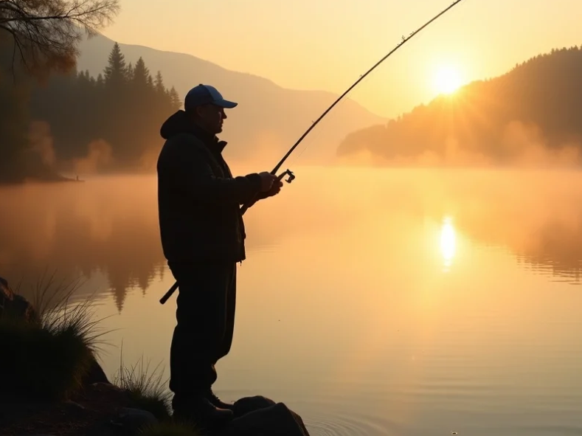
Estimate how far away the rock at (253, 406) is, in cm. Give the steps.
Edges: (233, 414), (274, 401)
Physical size ~ 34.5 cm
Size in the image = sqrt((274 - 233)**2 + (414 - 401)**2) = 43 px
Focal length ~ 920 px
Depth = focal length * physical size / size in the image = 920 * 34.5 / 43 = 738.1 cm
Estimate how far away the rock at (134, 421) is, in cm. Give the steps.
Edges: (112, 418), (156, 423)
Physical size ~ 30.2 cm
Size in the image = sqrt((156 - 112)**2 + (423 - 418)**2) = 44 px
Depth = focal length * physical size / size in the image = 920 * 30.2 / 44 = 631.5 cm
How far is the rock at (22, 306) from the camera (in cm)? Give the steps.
Edges: (4, 305), (37, 317)
Physical size ~ 33.4 cm
Size in the image = sqrt((37 - 4)**2 + (317 - 305)**2) = 35 px
Depth = focal length * physical size / size in the image = 920 * 33.4 / 35 = 877.9 cm
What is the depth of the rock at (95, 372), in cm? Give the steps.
Edges: (83, 380), (109, 380)
Physical size ~ 21.1 cm
Size in the image = 109 - 83 = 26 px
Depth = focal length * physical size / size in the image = 920 * 21.1 / 26 = 746.6 cm
